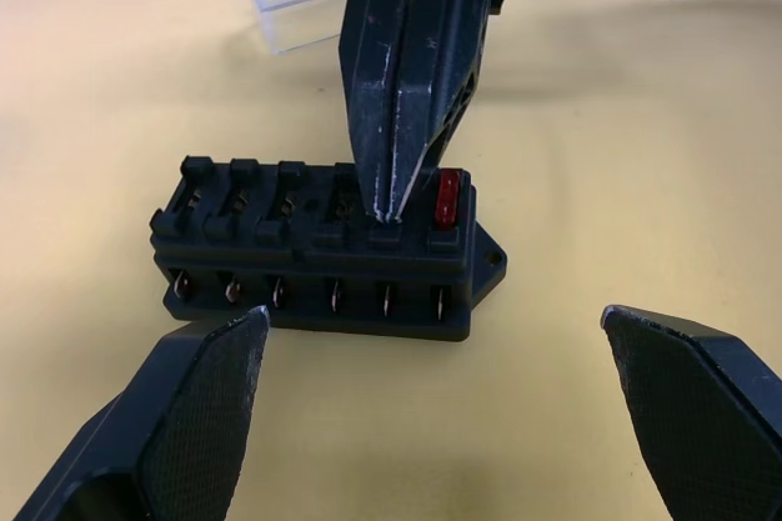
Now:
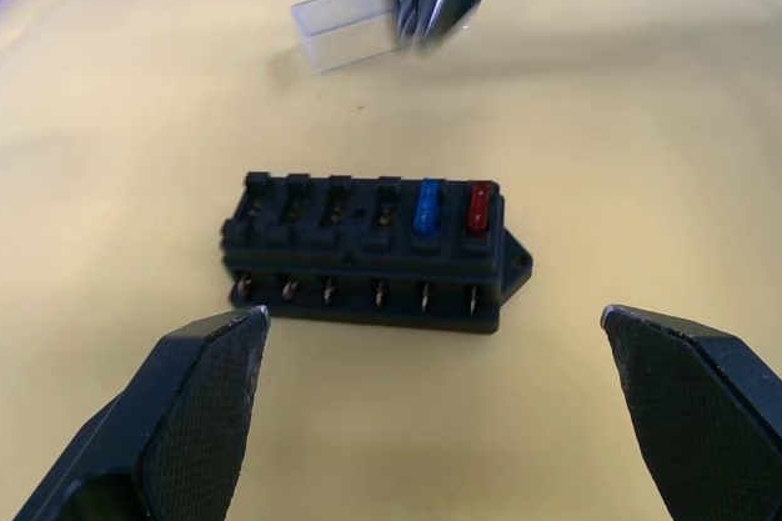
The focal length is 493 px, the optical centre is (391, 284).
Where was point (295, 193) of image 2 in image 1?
[241, 181]
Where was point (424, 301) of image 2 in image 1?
[385, 305]
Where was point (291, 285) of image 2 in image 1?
[235, 286]
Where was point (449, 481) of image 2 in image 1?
[412, 512]
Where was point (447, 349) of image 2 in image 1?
[412, 357]
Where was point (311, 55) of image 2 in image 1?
[269, 33]
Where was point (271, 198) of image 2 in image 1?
[213, 186]
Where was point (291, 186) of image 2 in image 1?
[235, 173]
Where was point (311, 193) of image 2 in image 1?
[259, 181]
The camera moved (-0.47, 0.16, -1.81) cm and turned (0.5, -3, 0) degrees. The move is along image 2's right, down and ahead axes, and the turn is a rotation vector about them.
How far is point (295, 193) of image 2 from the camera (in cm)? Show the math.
Same point in image 1: (241, 181)
Lens distortion: small
Without the rotation = (241, 181) rotated by (-0.5, 3, 0) degrees = (269, 187)
Disparity in x = 269 - 295 = -26 px
Pixels from centre = 269 - 391 = -122 px
Depth = (focal length * move right - pixels from centre * move ahead) / disparity = (493 * (-0.47) - (-122) * (-1.81)) / (-26) = (-231.71 - 220.82) / (-26) = -452.53 / (-26) = 17.4 cm
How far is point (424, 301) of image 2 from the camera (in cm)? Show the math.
Same point in image 1: (385, 305)
Lens distortion: small
Without the rotation = (385, 305) rotated by (-0.5, 3, 0) degrees = (411, 309)
Disparity in x = 411 - 424 = -13 px
Pixels from centre = 411 - 391 = 20 px
Depth = (focal length * move right - pixels from centre * move ahead) / disparity = (493 * (-0.47) - 20 * (-1.81)) / (-13) = (-231.71 - (-36.2)) / (-13) = -195.51 / (-13) = 15.0 cm
